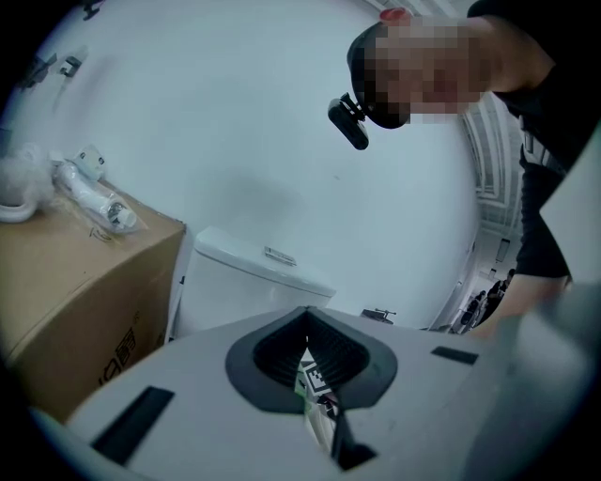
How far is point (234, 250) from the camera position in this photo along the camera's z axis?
26.8cm

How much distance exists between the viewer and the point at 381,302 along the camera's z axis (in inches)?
31.56

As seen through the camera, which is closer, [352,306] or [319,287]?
[319,287]

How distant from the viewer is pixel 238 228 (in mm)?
439

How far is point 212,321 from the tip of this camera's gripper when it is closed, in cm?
30.6

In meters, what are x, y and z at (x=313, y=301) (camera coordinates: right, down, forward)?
(0.028, 0.157, 0.340)

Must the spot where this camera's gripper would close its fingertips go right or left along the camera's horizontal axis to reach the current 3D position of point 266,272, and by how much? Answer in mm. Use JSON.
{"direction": "left", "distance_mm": 81}

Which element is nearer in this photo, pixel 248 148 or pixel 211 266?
pixel 211 266

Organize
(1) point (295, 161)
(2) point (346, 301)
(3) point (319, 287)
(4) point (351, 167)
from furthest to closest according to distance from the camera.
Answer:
1. (2) point (346, 301)
2. (4) point (351, 167)
3. (1) point (295, 161)
4. (3) point (319, 287)

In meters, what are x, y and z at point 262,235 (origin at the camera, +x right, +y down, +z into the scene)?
(-0.135, -0.013, 0.469)

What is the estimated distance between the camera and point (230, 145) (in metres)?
0.367

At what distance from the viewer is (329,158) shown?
0.476m

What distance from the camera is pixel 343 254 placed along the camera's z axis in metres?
0.596

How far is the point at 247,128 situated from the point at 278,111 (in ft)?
0.406

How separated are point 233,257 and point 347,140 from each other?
575mm

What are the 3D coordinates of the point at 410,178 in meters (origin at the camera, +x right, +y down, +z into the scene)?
(0.602, -0.339, 0.634)

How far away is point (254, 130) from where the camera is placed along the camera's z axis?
1.236 ft

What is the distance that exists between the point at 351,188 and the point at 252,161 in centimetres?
38.3

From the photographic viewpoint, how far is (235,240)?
1.041ft

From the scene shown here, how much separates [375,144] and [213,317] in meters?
0.839

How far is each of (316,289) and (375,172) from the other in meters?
0.553

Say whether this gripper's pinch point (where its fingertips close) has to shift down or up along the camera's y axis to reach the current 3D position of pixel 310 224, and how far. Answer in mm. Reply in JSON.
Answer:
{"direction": "up", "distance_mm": 109}

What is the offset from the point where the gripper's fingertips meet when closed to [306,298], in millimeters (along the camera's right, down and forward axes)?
(3, 92, 220)

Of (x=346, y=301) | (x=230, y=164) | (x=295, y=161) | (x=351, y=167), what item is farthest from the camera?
(x=346, y=301)

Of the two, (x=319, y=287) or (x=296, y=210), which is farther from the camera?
(x=296, y=210)

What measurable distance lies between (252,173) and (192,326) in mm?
460

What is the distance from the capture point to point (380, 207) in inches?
23.79
